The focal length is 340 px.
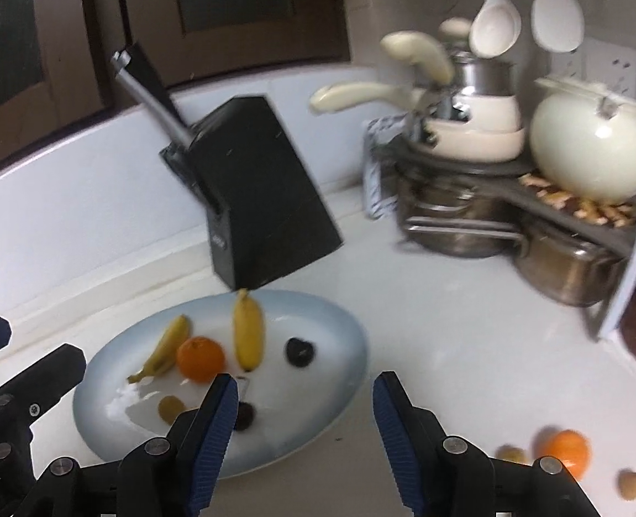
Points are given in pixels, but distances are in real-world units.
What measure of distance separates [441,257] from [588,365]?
249mm

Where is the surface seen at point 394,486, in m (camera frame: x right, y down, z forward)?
(0.060, 0.170, 0.211)

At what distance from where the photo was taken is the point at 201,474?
67 mm

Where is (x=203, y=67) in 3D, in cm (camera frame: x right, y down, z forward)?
(-16.6, -28.8, 43.0)

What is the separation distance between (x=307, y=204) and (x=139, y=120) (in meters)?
0.246

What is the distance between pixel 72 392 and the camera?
0.301 metres

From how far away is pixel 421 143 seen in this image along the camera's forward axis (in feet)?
1.363

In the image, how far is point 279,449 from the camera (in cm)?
23.4

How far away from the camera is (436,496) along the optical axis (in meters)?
0.058

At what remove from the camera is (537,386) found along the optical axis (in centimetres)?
26.3

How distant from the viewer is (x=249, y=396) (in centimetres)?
29.0

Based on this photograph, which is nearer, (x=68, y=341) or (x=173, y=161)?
(x=173, y=161)

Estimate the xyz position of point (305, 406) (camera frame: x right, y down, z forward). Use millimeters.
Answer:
(-10, 128, 277)

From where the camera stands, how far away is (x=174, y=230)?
460 millimetres

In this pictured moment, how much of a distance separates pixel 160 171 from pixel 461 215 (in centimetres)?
39.5

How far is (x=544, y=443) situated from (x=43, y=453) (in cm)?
49.4

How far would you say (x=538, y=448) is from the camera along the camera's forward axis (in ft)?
0.690

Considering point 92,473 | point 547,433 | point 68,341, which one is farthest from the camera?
point 68,341

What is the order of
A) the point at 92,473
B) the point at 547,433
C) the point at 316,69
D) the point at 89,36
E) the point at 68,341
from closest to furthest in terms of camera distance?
the point at 92,473
the point at 547,433
the point at 89,36
the point at 68,341
the point at 316,69

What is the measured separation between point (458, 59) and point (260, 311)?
0.377 metres

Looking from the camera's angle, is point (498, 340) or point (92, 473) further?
point (498, 340)

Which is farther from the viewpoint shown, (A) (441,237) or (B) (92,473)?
(A) (441,237)

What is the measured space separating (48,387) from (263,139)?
12.49 inches
